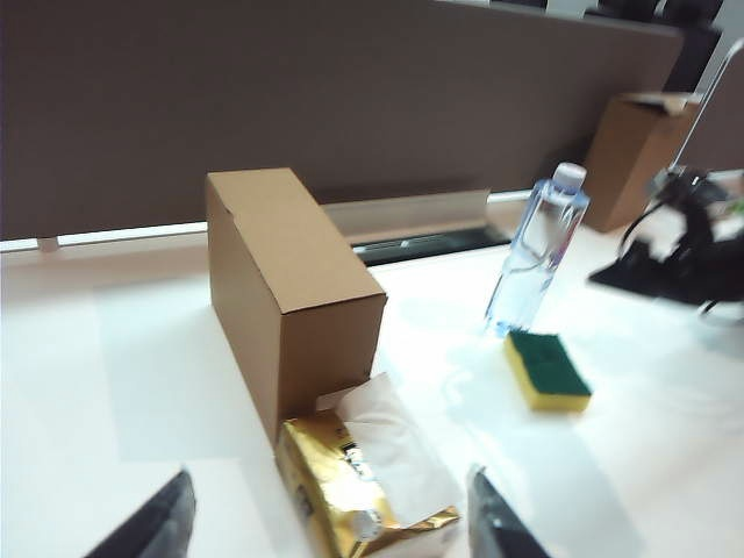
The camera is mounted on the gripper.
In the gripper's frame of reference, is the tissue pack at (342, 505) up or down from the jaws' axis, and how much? It's 25.9 centimetres down.
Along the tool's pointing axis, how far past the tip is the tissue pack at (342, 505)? Roughly 20.0 centimetres ahead of the tips.
